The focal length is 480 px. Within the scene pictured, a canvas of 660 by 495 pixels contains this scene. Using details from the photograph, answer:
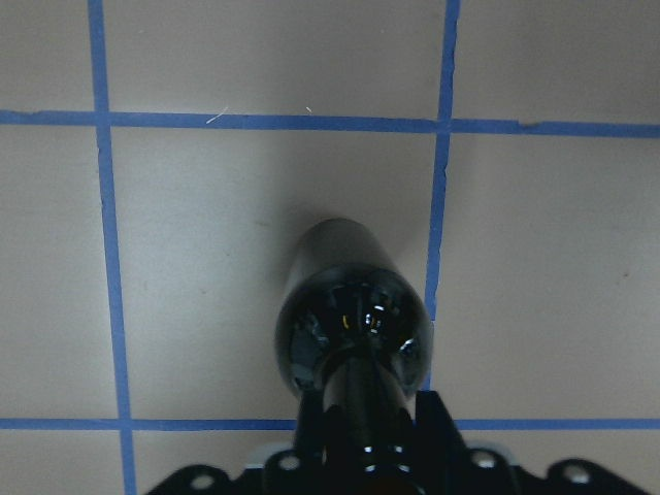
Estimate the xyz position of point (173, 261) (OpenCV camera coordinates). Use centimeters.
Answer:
(-12.1, 1.1, 35.8)

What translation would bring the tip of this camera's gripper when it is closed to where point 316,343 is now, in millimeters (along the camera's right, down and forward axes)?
(-19, -20, 30)

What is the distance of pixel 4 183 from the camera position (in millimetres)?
342

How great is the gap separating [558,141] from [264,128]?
0.699 ft

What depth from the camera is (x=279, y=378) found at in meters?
0.382

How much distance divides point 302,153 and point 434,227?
11.2 centimetres

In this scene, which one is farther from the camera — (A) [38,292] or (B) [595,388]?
(B) [595,388]

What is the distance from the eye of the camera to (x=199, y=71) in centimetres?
32.9

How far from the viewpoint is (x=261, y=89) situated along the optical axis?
33.3 cm

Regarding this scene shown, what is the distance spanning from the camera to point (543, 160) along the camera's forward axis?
350 millimetres

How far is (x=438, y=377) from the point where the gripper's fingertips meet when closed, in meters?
0.241

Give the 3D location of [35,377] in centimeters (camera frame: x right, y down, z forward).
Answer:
(-23.6, 10.4, 37.6)

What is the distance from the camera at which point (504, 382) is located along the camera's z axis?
38.9cm

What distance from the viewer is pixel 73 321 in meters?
0.366

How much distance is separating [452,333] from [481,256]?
66 millimetres

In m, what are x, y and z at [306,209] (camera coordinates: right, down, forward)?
(-0.021, -0.027, 0.353)

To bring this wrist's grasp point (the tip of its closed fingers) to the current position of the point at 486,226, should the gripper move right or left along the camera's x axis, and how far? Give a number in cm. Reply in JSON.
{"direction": "right", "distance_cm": 10.2}

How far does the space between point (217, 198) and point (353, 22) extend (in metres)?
0.156

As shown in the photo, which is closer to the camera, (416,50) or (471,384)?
(416,50)

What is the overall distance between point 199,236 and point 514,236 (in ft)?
0.776

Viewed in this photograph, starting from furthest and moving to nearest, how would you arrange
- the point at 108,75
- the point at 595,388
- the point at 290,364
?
the point at 595,388 > the point at 108,75 > the point at 290,364

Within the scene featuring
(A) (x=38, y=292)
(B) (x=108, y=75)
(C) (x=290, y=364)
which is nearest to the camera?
(C) (x=290, y=364)

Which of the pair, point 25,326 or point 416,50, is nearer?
point 416,50

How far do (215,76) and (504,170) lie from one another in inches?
8.58

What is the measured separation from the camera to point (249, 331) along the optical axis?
0.372 meters

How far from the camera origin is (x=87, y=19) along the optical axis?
320mm

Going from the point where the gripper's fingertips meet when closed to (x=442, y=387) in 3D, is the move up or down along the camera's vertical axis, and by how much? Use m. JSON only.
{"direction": "down", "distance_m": 0.056}
